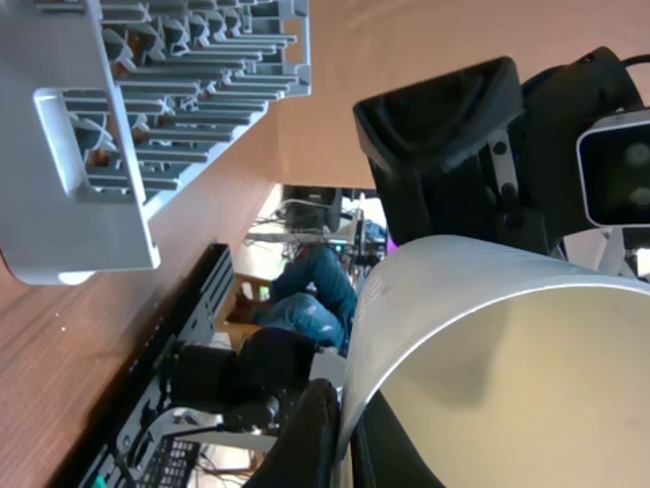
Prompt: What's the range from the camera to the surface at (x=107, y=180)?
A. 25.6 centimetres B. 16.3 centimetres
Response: A. 25.6 centimetres

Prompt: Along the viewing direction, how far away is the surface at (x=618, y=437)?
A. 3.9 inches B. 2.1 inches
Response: A. 3.9 inches

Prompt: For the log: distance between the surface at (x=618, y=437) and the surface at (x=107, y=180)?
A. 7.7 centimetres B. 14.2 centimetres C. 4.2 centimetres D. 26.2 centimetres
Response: D. 26.2 centimetres

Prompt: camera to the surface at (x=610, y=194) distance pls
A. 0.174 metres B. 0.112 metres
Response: A. 0.174 metres

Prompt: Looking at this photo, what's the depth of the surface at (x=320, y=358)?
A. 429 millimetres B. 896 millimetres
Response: A. 429 millimetres

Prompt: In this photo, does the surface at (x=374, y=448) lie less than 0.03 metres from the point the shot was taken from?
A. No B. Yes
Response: A. No

